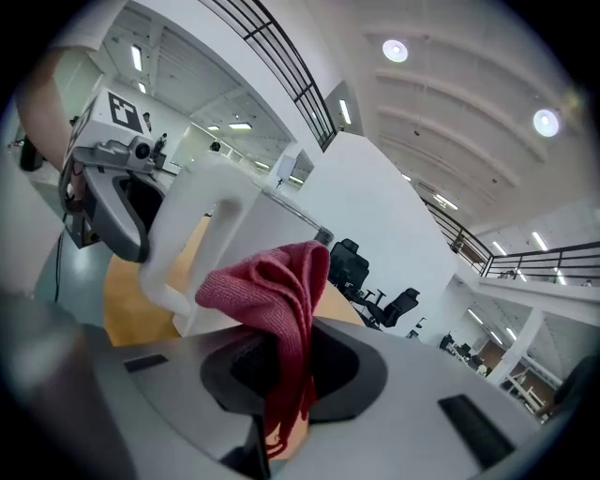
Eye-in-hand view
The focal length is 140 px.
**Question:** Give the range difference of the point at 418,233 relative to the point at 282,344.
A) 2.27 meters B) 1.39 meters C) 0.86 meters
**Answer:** A)

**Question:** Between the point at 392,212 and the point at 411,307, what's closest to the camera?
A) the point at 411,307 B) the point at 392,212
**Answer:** A)

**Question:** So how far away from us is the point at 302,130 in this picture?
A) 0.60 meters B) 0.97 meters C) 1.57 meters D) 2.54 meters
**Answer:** D)

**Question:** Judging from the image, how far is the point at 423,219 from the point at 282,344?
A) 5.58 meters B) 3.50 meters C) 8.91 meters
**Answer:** B)

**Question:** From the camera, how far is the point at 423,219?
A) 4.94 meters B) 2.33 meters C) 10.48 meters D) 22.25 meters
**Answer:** B)

